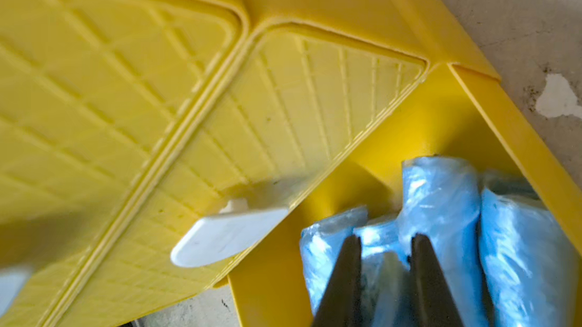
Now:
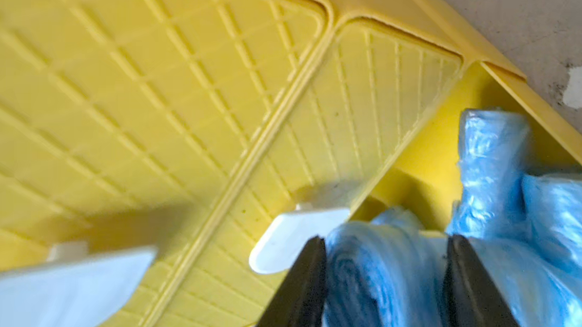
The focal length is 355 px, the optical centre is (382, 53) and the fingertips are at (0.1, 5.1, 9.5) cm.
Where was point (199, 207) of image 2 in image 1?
[95, 214]
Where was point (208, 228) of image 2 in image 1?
[115, 229]
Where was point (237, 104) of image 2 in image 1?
[123, 117]
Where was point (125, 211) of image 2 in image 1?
out of view
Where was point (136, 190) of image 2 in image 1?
out of view
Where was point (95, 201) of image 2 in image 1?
out of view
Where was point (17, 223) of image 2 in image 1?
out of view
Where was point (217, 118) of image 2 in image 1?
[97, 132]
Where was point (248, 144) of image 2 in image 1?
[149, 154]
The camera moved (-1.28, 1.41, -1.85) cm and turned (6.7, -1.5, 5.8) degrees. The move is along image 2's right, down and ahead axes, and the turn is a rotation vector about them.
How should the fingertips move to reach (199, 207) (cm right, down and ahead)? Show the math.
Same point in image 1: (95, 214)
Lens distortion: small
Corrected for the turn = (95, 214) rotated by (-6.7, 1.5, -5.8) degrees = (112, 293)
Parallax in x = 112 - 199 = -87 px
Pixels from centre = 112 - 382 = -270 px
Depth = (focal length * move right - pixels from centre * move ahead) / parallax = (355 * (-1.28) - (-270) * (-1.85)) / (-87) = (-454.4 - 499.5) / (-87) = -953.9 / (-87) = 11.0 cm
Right of the camera ≈ -5.7 cm
Down from the camera ≈ 4.5 cm
Offset = (right, down, depth) - fingertips = (-5.7, 4.5, 11.0) - (0.1, 5.1, 9.5) = (-5.8, -0.6, 1.5) cm
Between the fingers? no
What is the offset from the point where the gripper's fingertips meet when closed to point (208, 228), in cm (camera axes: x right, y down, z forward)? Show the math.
Same point in image 1: (115, 229)
Lens distortion: small
Corrected for the turn = (115, 229) rotated by (-6.7, 1.5, -5.8) degrees = (133, 308)
Parallax in y = 308 - 228 = 80 px
Pixels from centre = 308 - 53 = 255 px
Depth = (focal length * move down - pixels from centre * move ahead) / parallax = (355 * 1.41 - 255 * (-1.85)) / 80 = (500.55 - (-471.75)) / 80 = 972.3 / 80 = 12.2 cm
Right of the camera ≈ -6.0 cm
Down from the camera ≈ 5.6 cm
Offset = (right, down, depth) - fingertips = (-6.0, 5.6, 12.2) - (0.1, 5.1, 9.5) = (-6.1, 0.5, 2.7) cm
Between the fingers? no
